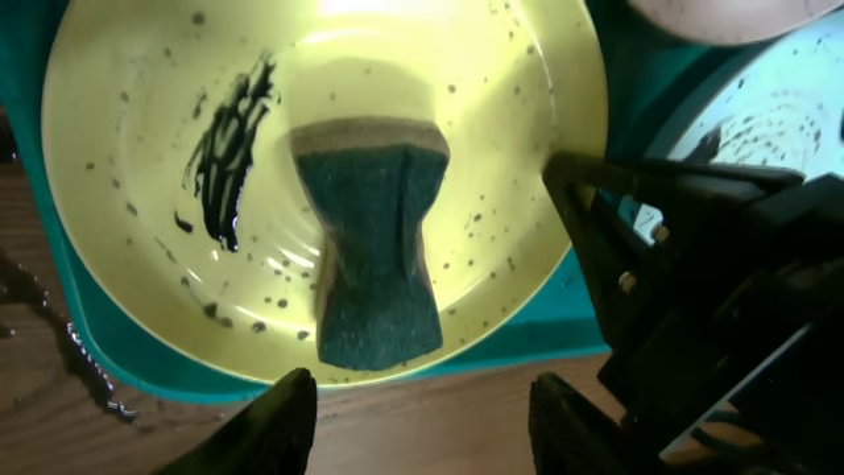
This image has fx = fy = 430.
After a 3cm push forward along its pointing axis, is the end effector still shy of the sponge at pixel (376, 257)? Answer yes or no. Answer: Yes
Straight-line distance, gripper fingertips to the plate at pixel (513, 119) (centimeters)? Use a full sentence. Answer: The separation between the fingertips and the plate at pixel (513, 119) measures 11.6cm.
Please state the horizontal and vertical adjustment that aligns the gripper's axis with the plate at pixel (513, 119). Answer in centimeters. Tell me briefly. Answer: Go 3.6cm to the right and 4.0cm up.
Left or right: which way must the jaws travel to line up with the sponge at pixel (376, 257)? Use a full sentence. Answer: To line up with the sponge at pixel (376, 257), the gripper must shift left.
